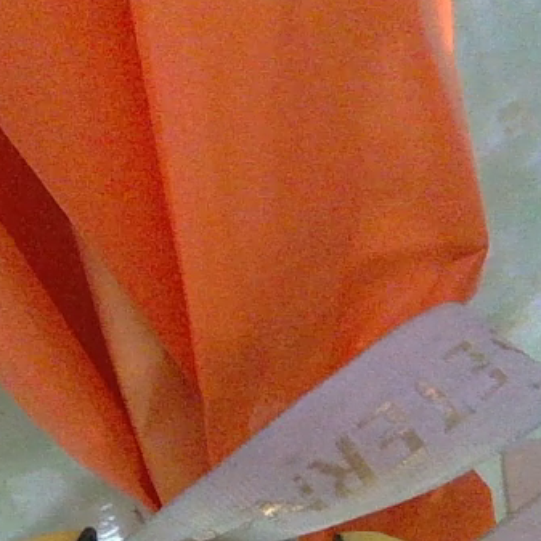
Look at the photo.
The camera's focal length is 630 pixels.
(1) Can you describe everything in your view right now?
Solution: A large piece of folded orange material, like wrapping paper or thin fabric, fills most of the view. A pale ribbon with worn, gold-coloured lettering runs across the lower right, and small yellow and black parts show at the bottom edge. Behind it all is a pale, greenish-grey mottled surface.
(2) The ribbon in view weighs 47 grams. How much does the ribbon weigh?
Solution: 47 grams
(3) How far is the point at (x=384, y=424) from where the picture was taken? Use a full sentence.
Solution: Measured from the camera, the point at (x=384, y=424) is 9.9 centimeters away.
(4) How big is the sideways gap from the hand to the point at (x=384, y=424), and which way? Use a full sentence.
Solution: The left/right displacement of the point at (x=384, y=424) relative to the tool tip is 2.7 centimeters right.
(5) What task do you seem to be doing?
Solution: I seem to be reaching for or handling something orange with a ribbon, though the exact task isn't clear.
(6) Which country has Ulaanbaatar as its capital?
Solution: Mongolia
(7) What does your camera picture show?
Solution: It shows a close-up of folded orange material with a pale, gold-lettered ribbon across its lower part.
